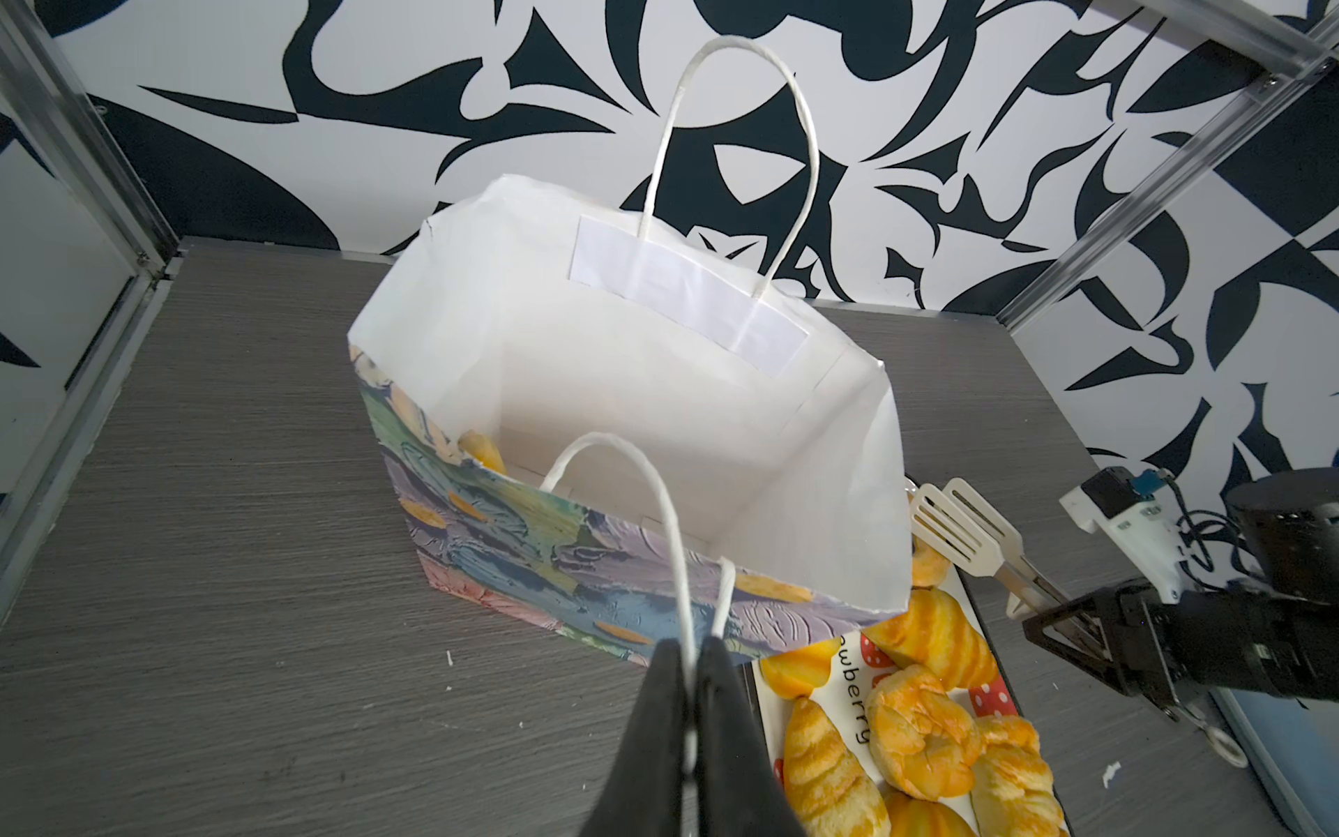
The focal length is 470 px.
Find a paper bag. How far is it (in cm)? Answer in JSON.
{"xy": [551, 321], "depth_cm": 27.3}
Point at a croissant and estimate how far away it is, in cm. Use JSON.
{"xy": [834, 800], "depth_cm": 32.3}
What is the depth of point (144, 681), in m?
0.286
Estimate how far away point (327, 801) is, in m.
0.282
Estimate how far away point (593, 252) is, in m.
0.245
